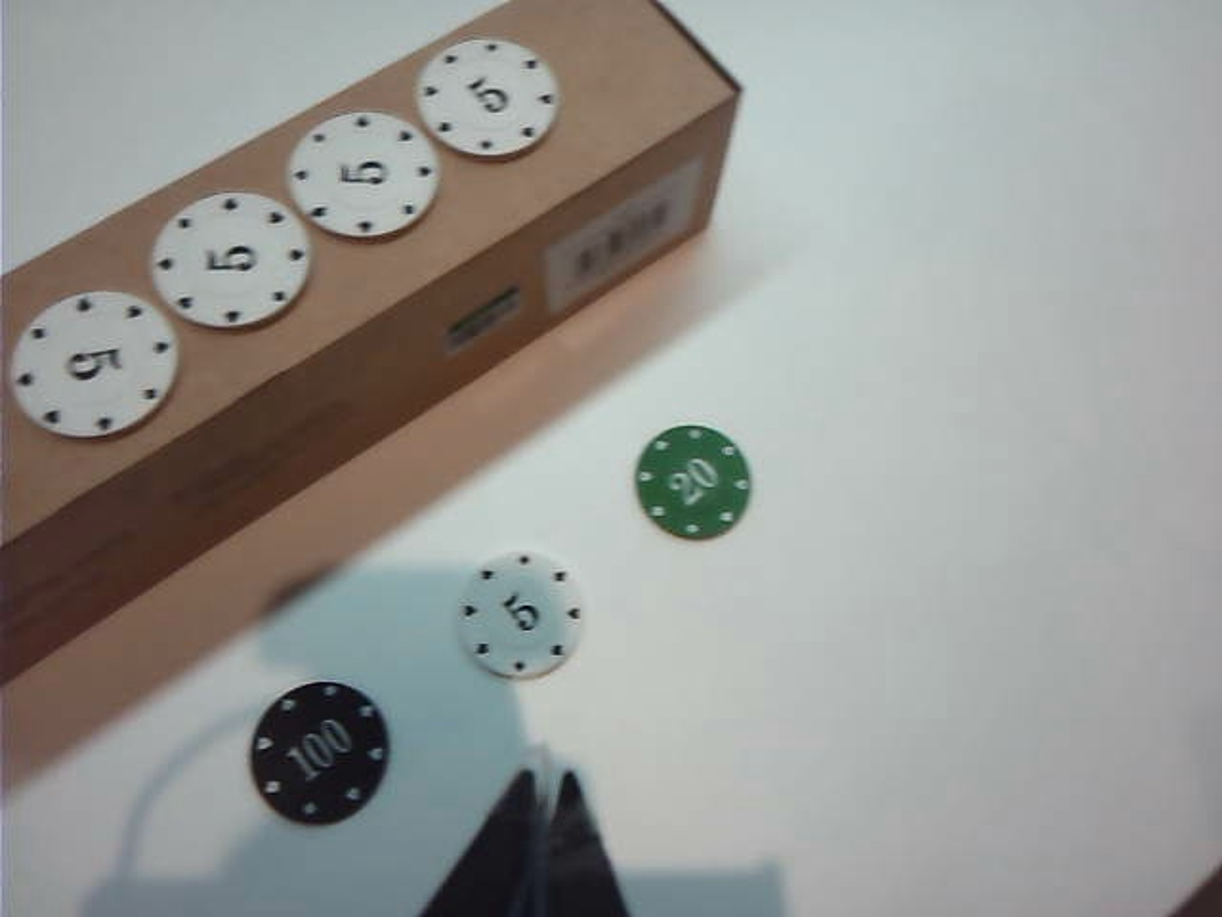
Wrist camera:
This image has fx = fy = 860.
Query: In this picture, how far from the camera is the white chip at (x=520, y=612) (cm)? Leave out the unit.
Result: 26.9
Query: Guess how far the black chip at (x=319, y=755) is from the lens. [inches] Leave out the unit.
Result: 10.0
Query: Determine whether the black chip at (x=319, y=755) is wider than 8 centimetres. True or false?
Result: False.
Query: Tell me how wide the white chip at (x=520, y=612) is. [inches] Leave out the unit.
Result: 1.5
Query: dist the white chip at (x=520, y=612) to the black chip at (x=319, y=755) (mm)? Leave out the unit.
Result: 70
